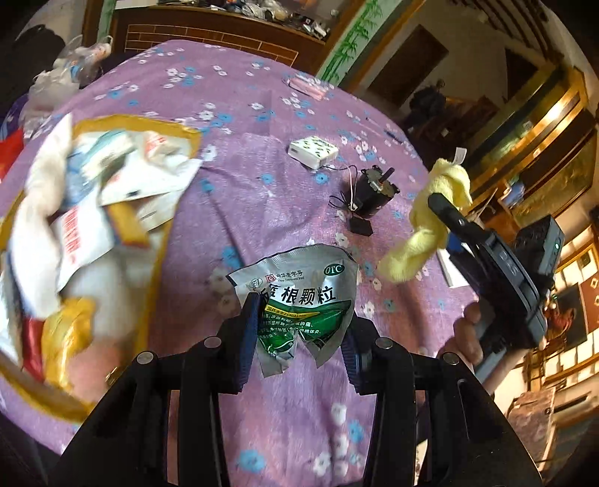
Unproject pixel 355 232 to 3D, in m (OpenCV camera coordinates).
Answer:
(0.081, -0.018, 0.309)

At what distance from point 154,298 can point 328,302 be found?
11.2 cm

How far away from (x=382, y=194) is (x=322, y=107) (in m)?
0.331

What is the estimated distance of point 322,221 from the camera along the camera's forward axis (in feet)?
0.945

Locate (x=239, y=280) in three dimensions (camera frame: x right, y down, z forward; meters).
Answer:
(-0.031, 0.019, 0.124)

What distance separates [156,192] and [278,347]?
0.146 metres

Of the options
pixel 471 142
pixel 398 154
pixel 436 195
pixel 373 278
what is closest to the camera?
pixel 436 195

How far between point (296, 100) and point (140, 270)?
1.562 feet

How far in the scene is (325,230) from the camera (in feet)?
0.933

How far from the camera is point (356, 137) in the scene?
0.476m

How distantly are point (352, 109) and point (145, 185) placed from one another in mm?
620

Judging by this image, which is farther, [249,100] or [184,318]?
[249,100]

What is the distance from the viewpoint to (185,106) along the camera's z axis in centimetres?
29.1

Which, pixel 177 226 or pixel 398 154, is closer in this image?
pixel 177 226

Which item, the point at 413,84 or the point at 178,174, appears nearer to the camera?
the point at 178,174

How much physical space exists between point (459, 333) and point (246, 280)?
20.3 centimetres

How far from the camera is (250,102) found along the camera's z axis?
1.203ft

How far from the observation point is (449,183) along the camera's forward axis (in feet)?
0.596

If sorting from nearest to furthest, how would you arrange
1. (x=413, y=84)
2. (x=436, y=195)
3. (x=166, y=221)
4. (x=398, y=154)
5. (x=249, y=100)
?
(x=166, y=221) < (x=436, y=195) < (x=249, y=100) < (x=398, y=154) < (x=413, y=84)

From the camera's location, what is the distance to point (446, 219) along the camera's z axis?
0.564 feet

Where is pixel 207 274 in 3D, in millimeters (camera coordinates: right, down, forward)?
(-79, 26, 195)

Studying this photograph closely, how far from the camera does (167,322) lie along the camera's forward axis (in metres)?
0.158

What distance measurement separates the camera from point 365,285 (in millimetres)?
273
